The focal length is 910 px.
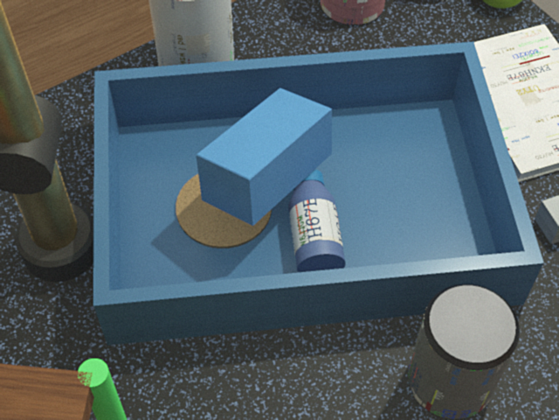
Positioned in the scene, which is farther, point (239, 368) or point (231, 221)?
point (231, 221)

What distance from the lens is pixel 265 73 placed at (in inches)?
35.53

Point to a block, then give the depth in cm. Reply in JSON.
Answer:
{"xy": [265, 156], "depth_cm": 79.8}

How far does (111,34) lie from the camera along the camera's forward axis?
2.276 meters

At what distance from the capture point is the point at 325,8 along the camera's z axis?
103.2cm

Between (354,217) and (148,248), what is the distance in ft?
0.658

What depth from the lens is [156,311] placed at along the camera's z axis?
768 mm

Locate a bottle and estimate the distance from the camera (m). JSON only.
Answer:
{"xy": [315, 227], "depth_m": 0.824}

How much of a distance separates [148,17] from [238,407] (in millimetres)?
1695

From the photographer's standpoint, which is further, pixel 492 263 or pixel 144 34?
pixel 144 34

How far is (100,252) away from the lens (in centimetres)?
77.6

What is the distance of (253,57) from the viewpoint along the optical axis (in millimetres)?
1005

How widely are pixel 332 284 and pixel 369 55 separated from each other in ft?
0.862

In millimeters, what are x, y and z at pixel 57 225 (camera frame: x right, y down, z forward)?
(-195, 13, 796)

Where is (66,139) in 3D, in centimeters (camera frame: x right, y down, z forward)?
(-22.0, -7.3, 94.0)

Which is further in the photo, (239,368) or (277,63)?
(277,63)

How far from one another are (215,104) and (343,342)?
28.4 centimetres

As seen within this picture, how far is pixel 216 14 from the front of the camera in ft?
2.942

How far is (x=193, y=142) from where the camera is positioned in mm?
934
